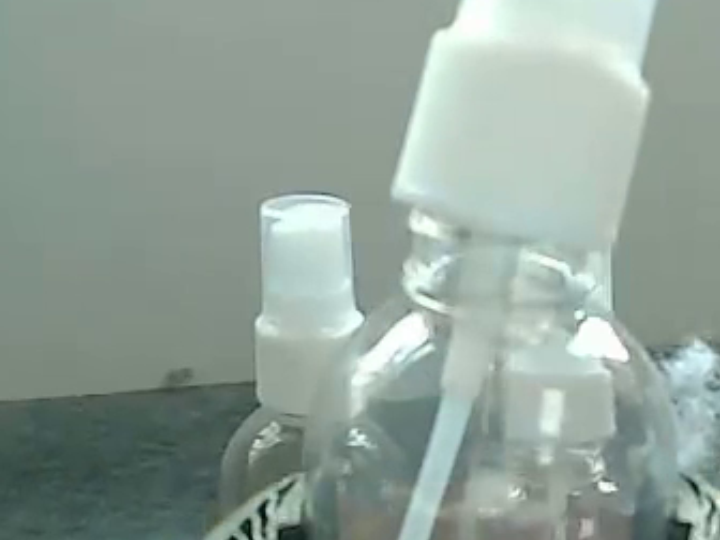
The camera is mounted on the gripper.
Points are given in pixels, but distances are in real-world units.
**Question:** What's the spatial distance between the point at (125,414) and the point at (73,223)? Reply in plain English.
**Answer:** The estimated distance from the point at (73,223) to the point at (125,414) is 8.0 cm.

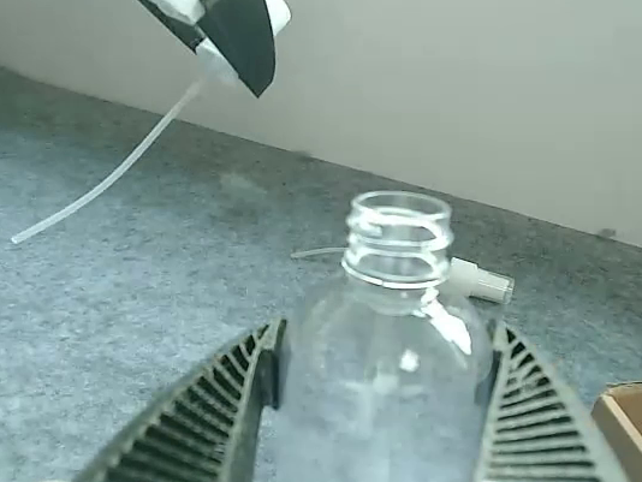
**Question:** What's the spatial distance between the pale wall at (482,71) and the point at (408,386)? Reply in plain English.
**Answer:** The estimated distance from the point at (408,386) to the pale wall at (482,71) is 36.3 cm.

